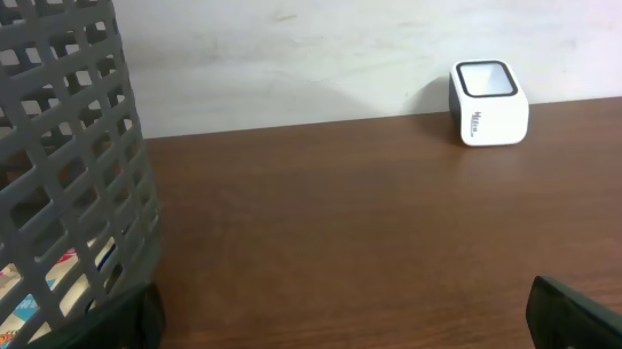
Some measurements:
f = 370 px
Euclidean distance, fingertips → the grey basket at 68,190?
20.1 centimeters
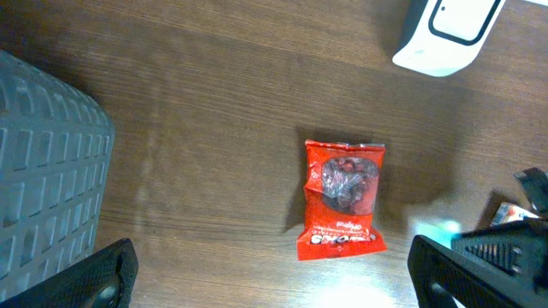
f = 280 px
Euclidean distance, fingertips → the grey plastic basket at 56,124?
20.6 centimeters
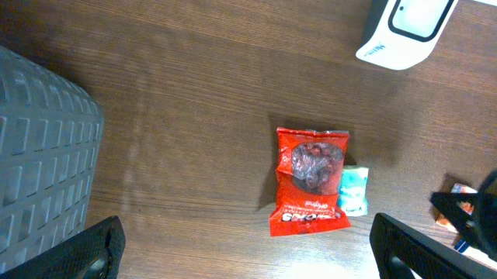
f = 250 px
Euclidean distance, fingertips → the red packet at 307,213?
29.1 centimeters
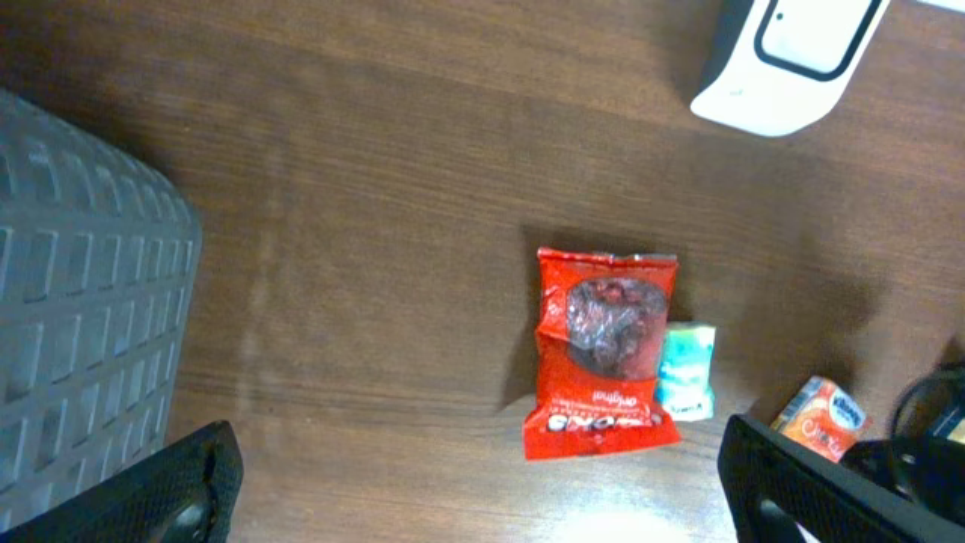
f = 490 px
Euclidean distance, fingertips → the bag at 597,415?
29.1 centimeters
